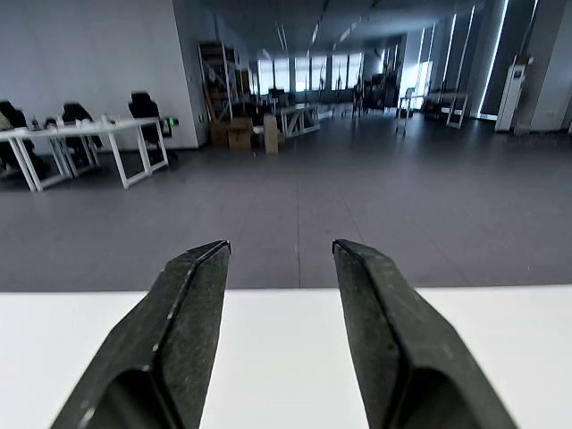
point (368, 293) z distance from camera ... 0.067 m
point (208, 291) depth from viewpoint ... 0.079 m
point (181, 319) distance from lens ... 0.061 m
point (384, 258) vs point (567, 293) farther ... point (567, 293)
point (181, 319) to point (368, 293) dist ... 0.044 m
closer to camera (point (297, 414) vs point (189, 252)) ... point (189, 252)
